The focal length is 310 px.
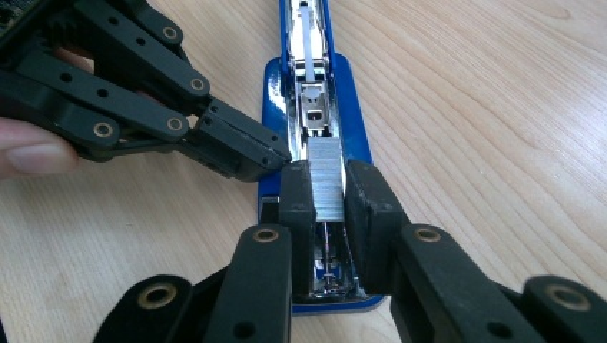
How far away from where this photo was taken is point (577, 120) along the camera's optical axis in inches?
6.67

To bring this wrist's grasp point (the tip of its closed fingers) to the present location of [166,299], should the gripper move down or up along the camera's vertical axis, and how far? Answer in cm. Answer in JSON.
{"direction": "down", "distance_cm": 1.7}

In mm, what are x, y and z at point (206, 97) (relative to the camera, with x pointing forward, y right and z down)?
(122, -38, -29)

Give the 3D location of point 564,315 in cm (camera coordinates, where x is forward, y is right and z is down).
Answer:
(5.0, 4.2, 2.3)

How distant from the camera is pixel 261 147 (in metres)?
0.125

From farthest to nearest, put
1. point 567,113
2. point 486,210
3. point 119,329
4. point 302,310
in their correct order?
point 567,113
point 486,210
point 302,310
point 119,329

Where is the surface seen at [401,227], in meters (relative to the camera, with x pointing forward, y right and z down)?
(0.072, 0.023, 0.013)

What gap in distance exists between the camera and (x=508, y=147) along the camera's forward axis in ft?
0.538

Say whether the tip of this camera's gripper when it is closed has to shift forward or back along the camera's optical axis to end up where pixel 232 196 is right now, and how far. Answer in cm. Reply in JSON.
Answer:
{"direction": "forward", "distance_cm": 4.4}

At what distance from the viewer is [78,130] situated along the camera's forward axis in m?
0.091

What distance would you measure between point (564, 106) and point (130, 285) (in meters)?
0.244

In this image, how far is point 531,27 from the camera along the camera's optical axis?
195mm

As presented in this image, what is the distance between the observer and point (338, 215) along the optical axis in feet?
0.305

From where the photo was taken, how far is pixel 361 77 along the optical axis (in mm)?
183

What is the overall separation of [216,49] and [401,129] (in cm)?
12.2

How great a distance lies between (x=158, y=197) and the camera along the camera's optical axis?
0.515 feet

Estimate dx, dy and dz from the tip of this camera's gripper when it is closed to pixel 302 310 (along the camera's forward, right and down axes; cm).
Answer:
(1.6, -0.9, 5.1)

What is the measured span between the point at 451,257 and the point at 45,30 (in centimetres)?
13.1

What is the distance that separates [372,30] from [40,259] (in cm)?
22.0

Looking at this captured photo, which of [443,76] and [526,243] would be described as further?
[443,76]

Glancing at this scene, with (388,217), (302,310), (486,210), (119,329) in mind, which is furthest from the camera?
(486,210)

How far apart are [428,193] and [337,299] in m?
0.079

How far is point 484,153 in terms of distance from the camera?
0.535 ft

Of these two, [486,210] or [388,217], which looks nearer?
[388,217]

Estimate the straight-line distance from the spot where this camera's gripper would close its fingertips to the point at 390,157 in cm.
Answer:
6.4

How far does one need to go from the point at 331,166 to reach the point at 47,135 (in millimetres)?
85

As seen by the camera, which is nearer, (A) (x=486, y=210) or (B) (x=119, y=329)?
(B) (x=119, y=329)
